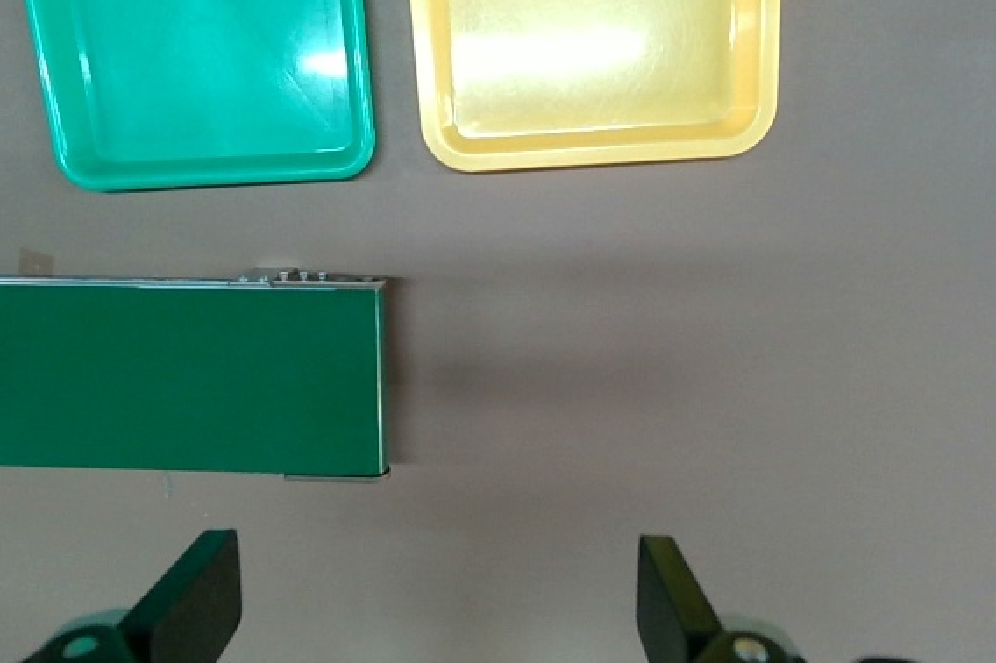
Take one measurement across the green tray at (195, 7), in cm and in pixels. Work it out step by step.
Actual size ≈ 25.2 cm
Edges: (34, 37), (363, 21)
Apparent size = √((363 − 34)² + (37 − 21)²) = 329 px
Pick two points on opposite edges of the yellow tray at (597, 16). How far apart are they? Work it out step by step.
Actual size ≈ 26.6 cm
Edges: (414, 26), (777, 26)
Apparent size = 777 − 414 = 363 px
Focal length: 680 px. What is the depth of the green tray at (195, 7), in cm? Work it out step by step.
Distance from the camera = focal length × actual size / apparent size = 680 × 25.2 / 329 = 52.1 cm
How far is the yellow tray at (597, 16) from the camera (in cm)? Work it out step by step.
Distance from the camera = focal length × actual size / apparent size = 680 × 26.6 / 363 = 49.8 cm
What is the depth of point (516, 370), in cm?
57.7
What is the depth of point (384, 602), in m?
0.632
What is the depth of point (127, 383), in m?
0.515
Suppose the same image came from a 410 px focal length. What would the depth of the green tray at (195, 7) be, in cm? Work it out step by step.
Distance from the camera = focal length × actual size / apparent size = 410 × 25.2 / 329 = 31.4 cm
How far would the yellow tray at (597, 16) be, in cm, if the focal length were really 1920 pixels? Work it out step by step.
Distance from the camera = focal length × actual size / apparent size = 1920 × 26.6 / 363 = 140.7 cm
